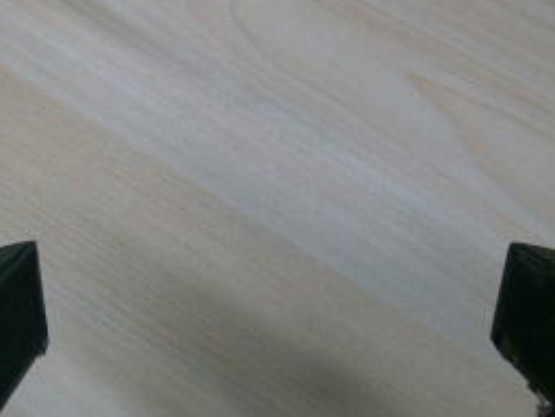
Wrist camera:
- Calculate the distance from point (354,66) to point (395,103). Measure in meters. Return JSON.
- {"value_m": 0.019}
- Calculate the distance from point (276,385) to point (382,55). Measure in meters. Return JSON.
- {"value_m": 0.114}
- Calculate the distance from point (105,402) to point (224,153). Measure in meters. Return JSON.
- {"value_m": 0.083}
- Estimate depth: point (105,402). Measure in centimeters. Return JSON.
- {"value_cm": 12.7}
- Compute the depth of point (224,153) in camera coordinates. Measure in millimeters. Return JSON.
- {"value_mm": 151}
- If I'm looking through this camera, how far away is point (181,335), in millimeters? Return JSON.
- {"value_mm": 134}
